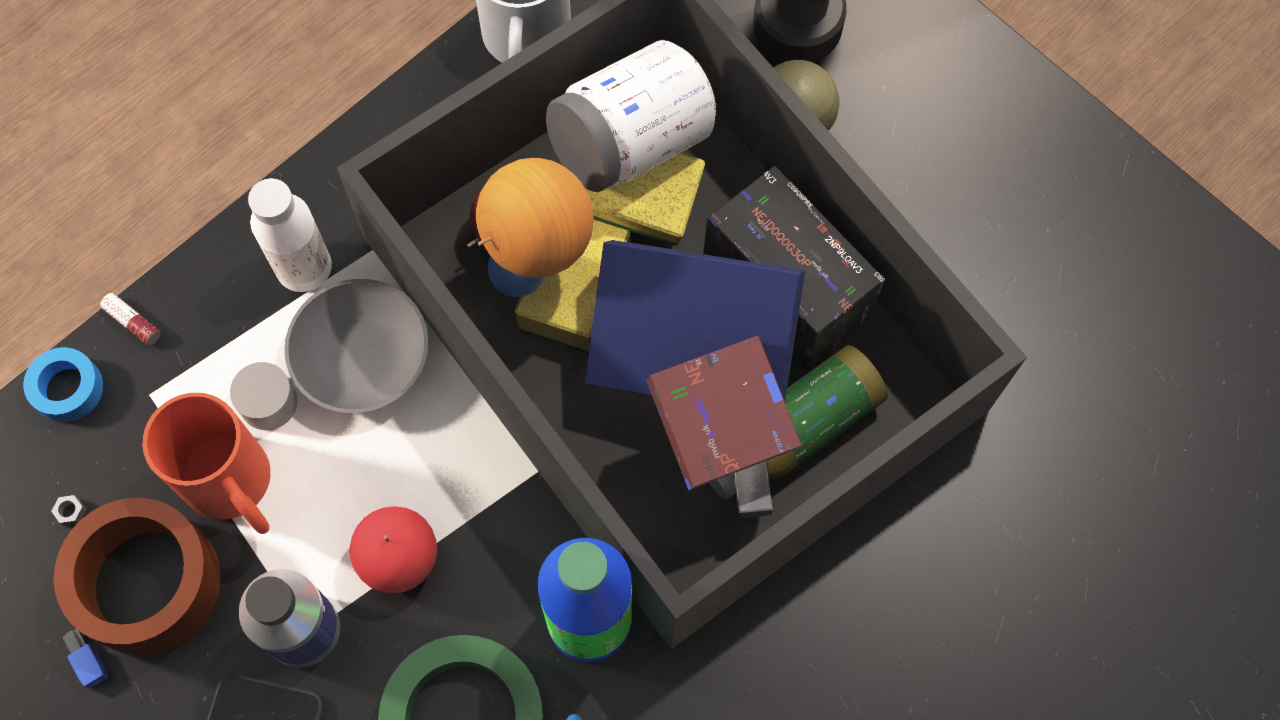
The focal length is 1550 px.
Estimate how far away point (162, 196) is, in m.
2.175
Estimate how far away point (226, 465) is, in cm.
105.3
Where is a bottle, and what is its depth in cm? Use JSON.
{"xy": [586, 598], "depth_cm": 96.4}
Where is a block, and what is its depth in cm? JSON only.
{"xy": [753, 491], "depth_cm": 108.8}
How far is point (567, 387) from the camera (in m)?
1.172
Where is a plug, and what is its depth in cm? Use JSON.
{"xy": [84, 659], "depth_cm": 109.0}
